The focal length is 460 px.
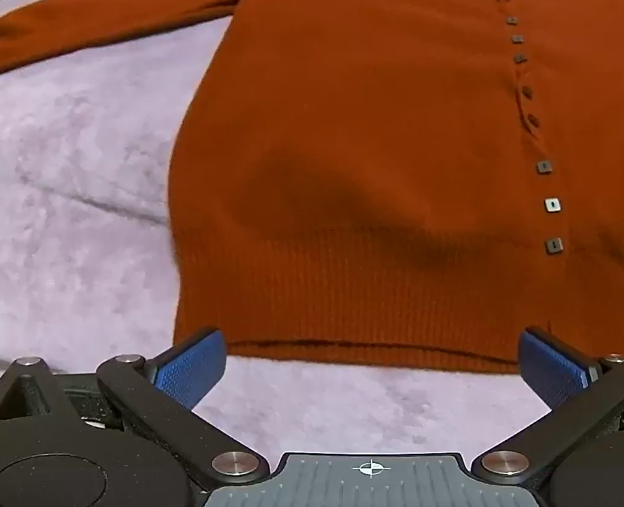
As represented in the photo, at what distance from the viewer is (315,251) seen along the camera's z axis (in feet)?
0.838

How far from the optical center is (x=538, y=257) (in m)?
0.241

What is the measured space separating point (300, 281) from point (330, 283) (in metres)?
0.017

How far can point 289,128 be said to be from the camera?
0.285m

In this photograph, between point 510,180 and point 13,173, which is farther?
point 13,173

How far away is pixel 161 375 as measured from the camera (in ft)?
0.333

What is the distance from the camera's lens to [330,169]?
0.266 meters

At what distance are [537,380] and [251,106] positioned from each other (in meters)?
0.252

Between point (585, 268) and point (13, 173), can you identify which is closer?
point (585, 268)

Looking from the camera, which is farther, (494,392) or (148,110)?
(148,110)

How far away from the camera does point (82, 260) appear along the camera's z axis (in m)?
0.273

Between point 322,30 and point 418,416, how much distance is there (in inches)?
11.44

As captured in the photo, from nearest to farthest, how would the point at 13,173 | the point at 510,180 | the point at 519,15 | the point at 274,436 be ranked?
the point at 274,436 → the point at 510,180 → the point at 13,173 → the point at 519,15

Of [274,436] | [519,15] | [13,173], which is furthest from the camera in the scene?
[519,15]

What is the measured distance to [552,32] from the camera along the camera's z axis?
336 millimetres

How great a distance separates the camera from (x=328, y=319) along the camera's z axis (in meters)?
0.244

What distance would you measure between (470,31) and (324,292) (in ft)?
0.840

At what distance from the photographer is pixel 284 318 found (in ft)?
0.802

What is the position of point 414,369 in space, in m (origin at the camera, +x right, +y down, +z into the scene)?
(0.054, 0.063, 0.237)

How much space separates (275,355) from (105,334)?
0.105 metres

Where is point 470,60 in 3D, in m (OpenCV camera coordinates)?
(0.121, -0.150, 0.318)

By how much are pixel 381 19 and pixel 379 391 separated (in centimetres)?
29.1

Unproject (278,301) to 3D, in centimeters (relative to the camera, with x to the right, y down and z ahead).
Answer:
(-1.8, 2.6, 24.8)
